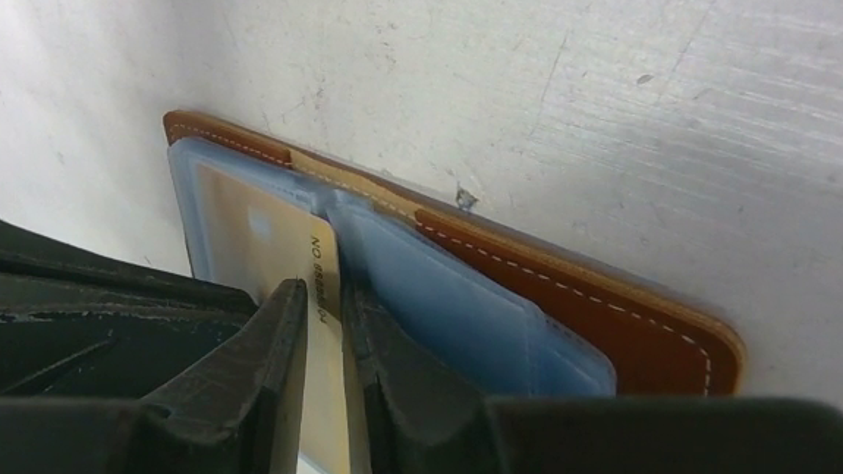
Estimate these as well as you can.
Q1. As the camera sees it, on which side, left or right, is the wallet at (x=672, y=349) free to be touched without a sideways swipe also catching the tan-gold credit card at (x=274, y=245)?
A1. Right.

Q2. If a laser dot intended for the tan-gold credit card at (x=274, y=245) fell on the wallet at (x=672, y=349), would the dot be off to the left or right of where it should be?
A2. Right.

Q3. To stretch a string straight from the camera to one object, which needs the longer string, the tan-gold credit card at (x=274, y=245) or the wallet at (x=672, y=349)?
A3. The tan-gold credit card.

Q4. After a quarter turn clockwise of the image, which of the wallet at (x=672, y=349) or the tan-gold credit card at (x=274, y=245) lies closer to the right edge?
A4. The tan-gold credit card.

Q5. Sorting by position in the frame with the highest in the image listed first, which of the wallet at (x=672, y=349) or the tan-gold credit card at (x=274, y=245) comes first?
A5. The tan-gold credit card.

